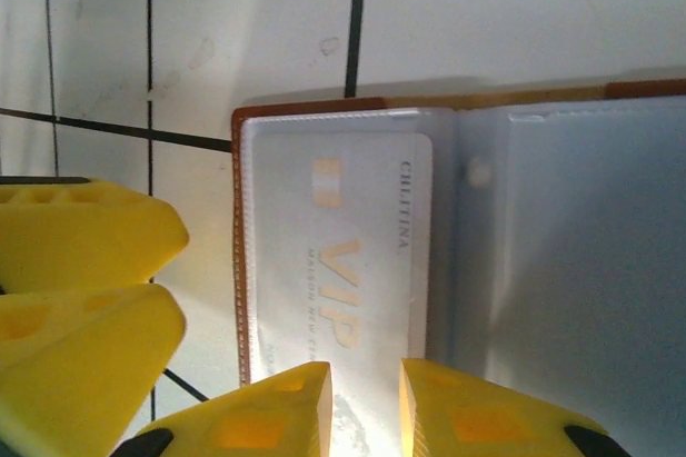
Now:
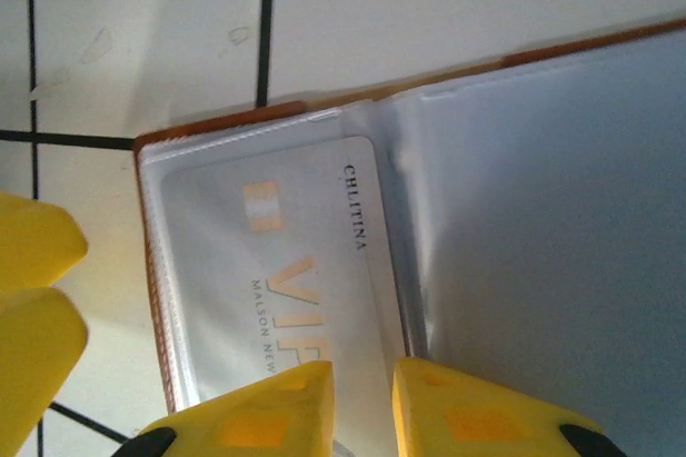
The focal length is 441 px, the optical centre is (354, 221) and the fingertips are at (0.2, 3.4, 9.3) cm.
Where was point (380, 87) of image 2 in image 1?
[467, 94]
